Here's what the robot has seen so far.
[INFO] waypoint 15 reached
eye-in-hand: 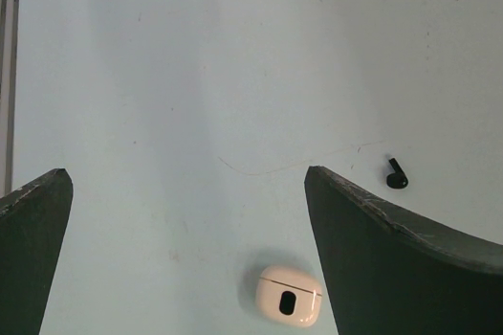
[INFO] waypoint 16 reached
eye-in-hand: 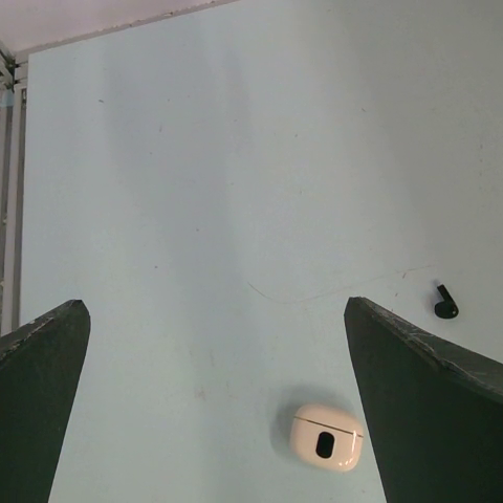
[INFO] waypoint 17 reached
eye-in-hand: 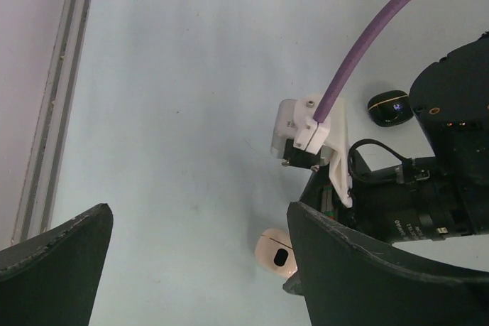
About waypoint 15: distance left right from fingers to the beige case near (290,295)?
The left/right gap between the gripper fingers and the beige case near (290,295) measures 8.4 cm to the right.
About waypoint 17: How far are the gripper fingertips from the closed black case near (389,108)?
The Euclidean distance from the gripper fingertips to the closed black case near (389,108) is 34.2 cm.
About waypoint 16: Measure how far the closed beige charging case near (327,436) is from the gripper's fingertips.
The separation between the fingertips and the closed beige charging case near (327,436) measures 23.9 cm.
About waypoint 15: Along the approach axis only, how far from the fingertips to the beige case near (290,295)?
The forward offset of the beige case near (290,295) from the gripper's fingertips along the gripper's axis is 3.0 cm.
